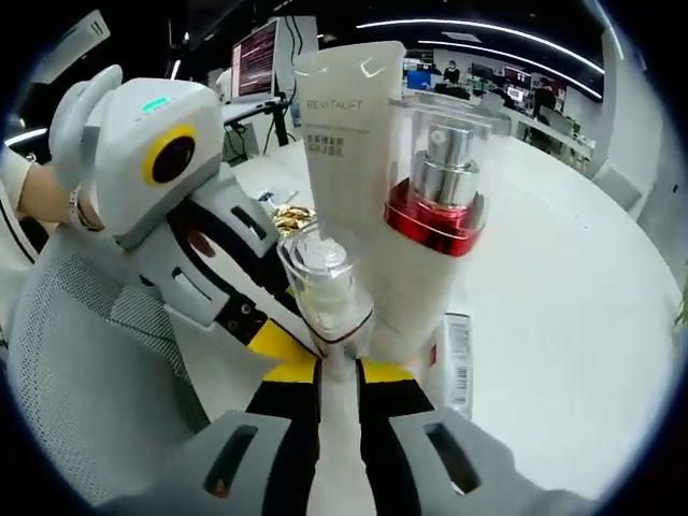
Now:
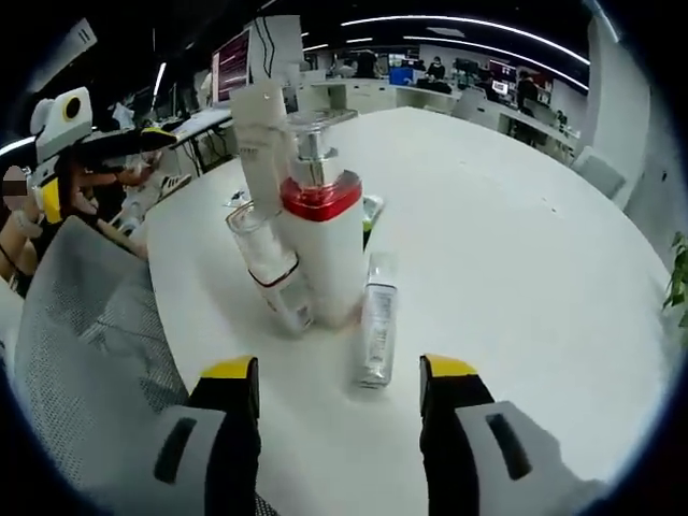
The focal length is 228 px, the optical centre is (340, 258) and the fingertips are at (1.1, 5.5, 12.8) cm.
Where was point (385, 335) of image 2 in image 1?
[465, 373]
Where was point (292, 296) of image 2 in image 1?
[356, 344]
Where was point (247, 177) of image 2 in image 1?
[314, 178]
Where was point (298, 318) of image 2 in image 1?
[354, 366]
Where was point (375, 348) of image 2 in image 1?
[456, 388]
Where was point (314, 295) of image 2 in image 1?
[383, 327]
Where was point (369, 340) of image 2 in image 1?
[449, 378]
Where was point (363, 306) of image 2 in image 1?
[438, 339]
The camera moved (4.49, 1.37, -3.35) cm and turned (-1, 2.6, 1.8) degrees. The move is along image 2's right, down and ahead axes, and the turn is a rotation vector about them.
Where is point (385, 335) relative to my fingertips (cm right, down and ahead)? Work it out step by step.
Same point in image 1: (465, 373)
Lens distortion: too large to triangulate
Depth ~ 15.5 cm
Right of the camera ~ 3.2 cm
Down from the camera ~ 5.5 cm
From the fingertips = (right, down, depth) - fingertips = (3.2, 5.5, 15.5) - (1.1, 5.5, 12.8) = (2.1, 0.0, 2.7) cm
Between the fingers? no
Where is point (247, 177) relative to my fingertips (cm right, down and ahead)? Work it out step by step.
Same point in image 1: (314, 178)
Lens distortion: too large to triangulate
Depth ~ 14.7 cm
Right of the camera ~ -6.7 cm
Down from the camera ~ -5.8 cm
From the fingertips = (right, down, depth) - fingertips = (-6.7, -5.8, 14.7) - (1.1, 5.5, 12.8) = (-7.8, -11.3, 1.9) cm
Between the fingers? no
